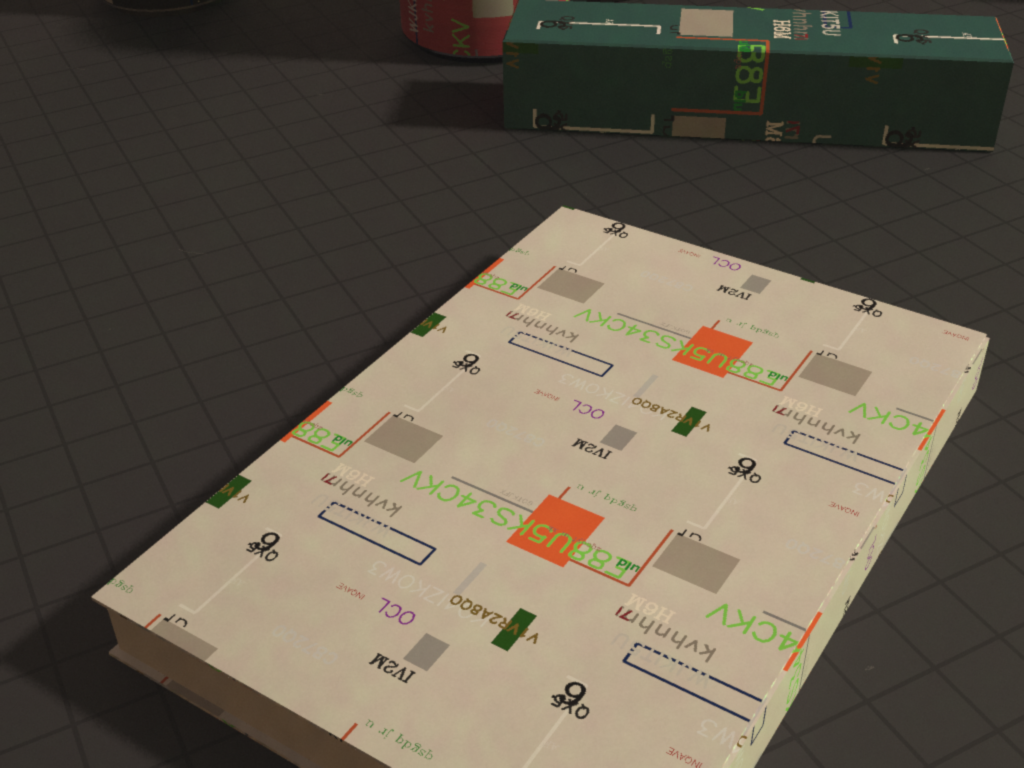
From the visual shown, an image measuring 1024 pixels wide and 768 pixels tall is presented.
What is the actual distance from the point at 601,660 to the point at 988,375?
169 mm

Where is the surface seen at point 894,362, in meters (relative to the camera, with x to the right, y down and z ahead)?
(0.102, -0.006, 0.344)

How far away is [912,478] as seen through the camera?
1.050 feet

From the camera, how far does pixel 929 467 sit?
1.108 ft

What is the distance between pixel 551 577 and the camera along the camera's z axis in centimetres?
28.5

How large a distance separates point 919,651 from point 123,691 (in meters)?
0.178

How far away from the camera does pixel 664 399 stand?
33.4cm

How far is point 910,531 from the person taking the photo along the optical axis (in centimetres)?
32.1

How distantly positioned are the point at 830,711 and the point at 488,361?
128 mm

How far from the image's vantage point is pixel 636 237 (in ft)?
1.303

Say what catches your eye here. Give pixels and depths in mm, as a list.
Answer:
- box [756, 74]: 470 mm

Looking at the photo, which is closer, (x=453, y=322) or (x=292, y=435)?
(x=292, y=435)

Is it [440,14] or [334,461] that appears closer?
[334,461]

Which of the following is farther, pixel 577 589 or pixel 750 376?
pixel 750 376

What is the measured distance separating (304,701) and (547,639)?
5.1 centimetres

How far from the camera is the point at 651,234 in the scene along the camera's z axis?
398 mm

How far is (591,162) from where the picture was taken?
47.6cm

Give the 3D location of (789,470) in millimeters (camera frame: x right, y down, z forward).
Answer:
(67, 21, 311)
